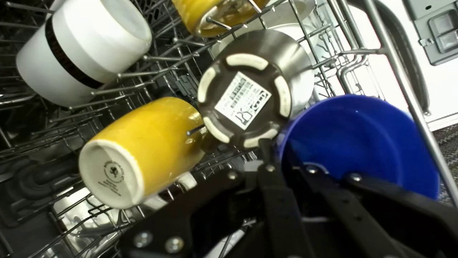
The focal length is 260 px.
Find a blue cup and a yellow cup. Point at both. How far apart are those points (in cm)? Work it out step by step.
Blue cup: at (361, 139), depth ≈ 17.7 cm
Yellow cup: at (143, 150), depth ≈ 19.3 cm
Offset in the image plane ≈ 15.2 cm
Depth offset = 19.3 - 17.7 = 1.6 cm
Distance = √(offset in the image plane² + depth offset²) = √(15.2² + 1.6²) = 15.3 cm
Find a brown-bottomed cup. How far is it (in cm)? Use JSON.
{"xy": [247, 104], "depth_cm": 16.9}
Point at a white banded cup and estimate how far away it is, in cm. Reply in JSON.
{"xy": [85, 50], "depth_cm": 23.9}
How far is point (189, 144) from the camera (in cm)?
23.1
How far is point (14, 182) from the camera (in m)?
0.321
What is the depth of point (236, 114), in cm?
17.2
